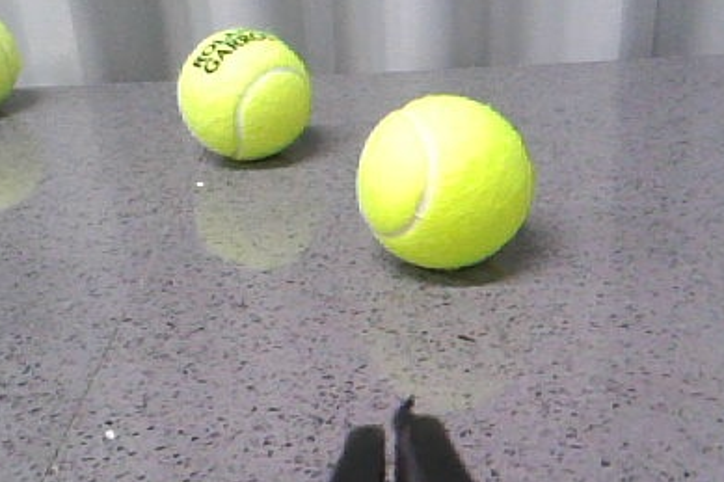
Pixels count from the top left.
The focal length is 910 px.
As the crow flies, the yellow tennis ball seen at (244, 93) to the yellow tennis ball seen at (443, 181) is 17 cm.
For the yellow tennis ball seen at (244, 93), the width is 7 cm.
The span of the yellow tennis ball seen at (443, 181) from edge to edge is 7 cm.
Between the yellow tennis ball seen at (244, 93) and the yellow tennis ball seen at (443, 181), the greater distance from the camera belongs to the yellow tennis ball seen at (244, 93).
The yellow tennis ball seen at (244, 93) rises 6 cm from the counter.
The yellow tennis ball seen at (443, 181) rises 6 cm from the counter.
